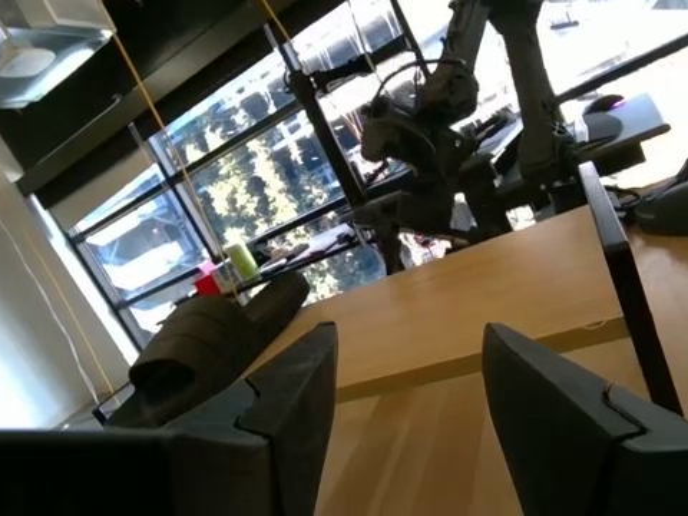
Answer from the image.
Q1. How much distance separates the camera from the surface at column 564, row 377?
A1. Maybe 0.07 metres.

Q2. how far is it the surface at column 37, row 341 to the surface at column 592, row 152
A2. I'd say 3.98 metres.

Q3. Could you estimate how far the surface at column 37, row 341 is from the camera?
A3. 3.60 metres from the camera.

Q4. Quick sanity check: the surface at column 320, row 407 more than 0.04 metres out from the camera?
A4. yes

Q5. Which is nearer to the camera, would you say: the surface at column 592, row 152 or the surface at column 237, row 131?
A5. Going with the surface at column 592, row 152.

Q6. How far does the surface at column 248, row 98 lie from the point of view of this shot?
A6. Looks like 3.25 metres.

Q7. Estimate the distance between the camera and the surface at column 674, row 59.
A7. Depth: 2.39 metres.

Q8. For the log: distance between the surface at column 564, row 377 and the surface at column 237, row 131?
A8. The distance is about 3.50 metres.

